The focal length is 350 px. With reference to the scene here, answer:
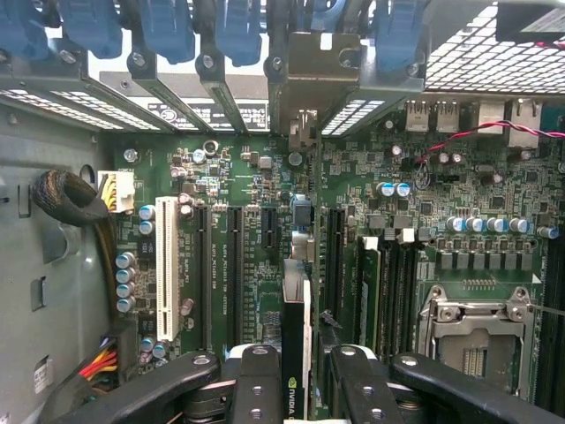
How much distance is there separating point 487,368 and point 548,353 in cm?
4.2

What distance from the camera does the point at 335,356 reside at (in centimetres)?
10.6

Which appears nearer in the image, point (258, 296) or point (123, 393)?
point (123, 393)

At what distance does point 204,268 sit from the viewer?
0.22 metres

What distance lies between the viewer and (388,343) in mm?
220

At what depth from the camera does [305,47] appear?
0.10 m

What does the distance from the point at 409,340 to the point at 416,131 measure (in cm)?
13.1

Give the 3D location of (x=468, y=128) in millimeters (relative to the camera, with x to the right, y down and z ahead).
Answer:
(108, -51, 200)

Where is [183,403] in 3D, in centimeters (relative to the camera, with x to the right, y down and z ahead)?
(-2.6, 5.0, 9.2)

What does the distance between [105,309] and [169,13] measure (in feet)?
0.62

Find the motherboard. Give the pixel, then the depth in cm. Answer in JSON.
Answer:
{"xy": [265, 292], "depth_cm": 22.0}

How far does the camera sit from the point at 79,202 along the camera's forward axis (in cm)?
16.1

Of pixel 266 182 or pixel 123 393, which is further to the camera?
pixel 266 182

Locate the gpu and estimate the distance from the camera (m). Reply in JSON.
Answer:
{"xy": [294, 327], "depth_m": 0.130}

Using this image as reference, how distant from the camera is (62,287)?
173mm

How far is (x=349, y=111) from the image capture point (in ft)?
0.45

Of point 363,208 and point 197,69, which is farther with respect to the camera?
point 363,208

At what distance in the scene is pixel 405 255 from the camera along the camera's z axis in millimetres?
216
